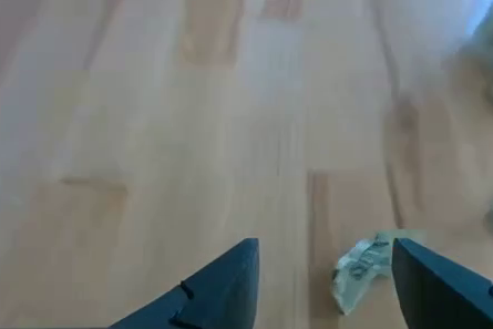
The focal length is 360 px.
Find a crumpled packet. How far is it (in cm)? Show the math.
Pixel: (360, 268)
Edge pixels: (354, 244), (383, 276)
Size in pixels = √((383 − 354)² + (276 − 244)²) = 43 px
Physical size ≈ 1.9 cm
Distance = focal length × physical size / size in pixels = 360 × 1.9 / 43 = 15.9 cm
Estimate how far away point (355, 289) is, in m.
0.158
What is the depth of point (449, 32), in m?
0.265
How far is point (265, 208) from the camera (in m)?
0.177
